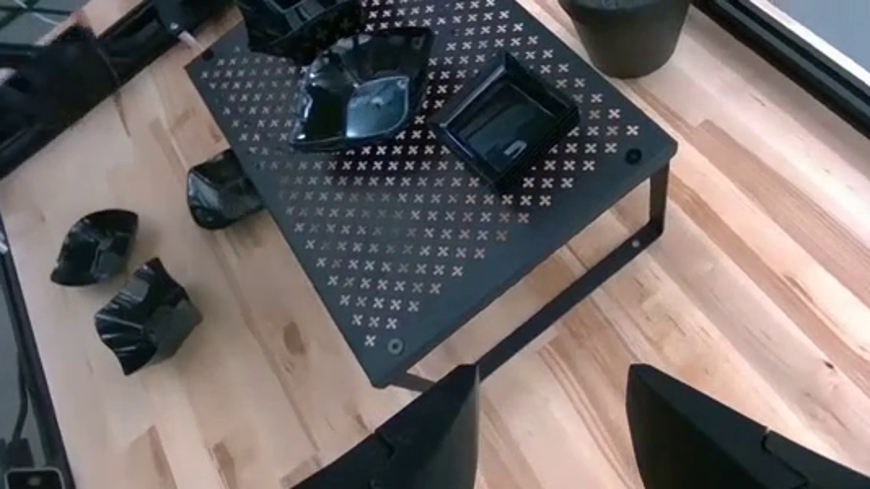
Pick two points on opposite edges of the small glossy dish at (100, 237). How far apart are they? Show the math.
Physical size ≈ 8.3 cm
Edge pixels: (83, 284), (110, 208)
Size in the image = √((110 − 83)² + (284 − 208)²) = 81 px
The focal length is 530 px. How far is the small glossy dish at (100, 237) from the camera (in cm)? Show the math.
Depth = focal length × physical size ÷ size in the image = 530 × 8.3 ÷ 81 = 54.3 cm
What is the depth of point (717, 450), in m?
0.069
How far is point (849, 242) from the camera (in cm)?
38.2
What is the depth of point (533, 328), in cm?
42.2
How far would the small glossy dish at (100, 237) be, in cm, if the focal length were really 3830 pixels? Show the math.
Depth = focal length × physical size ÷ size in the image = 3830 × 8.3 ÷ 81 = 392.5 cm
